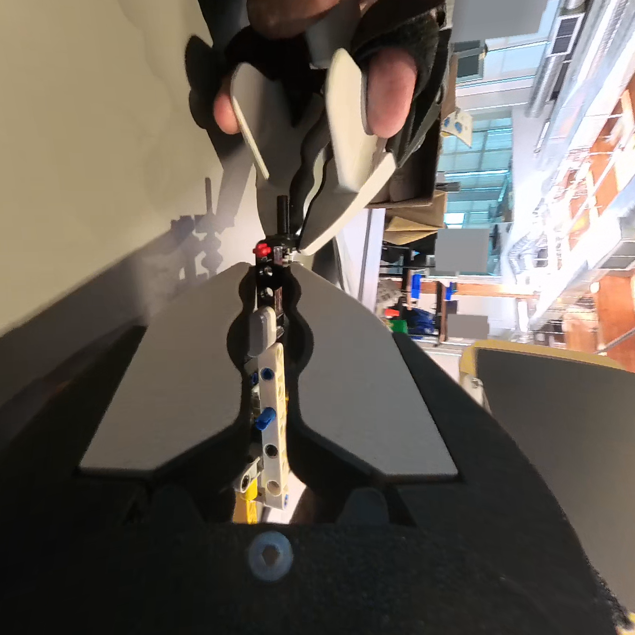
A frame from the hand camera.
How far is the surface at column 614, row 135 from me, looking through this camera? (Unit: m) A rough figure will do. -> Maybe 5.08m.
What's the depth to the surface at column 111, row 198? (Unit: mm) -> Approximately 103mm.
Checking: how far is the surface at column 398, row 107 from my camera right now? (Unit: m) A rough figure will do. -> It's about 0.14m away.
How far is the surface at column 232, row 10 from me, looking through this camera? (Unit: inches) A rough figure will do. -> Close to 6in.
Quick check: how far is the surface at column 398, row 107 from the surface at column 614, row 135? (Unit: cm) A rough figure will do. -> Around 650cm.
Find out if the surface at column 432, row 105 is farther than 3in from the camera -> yes
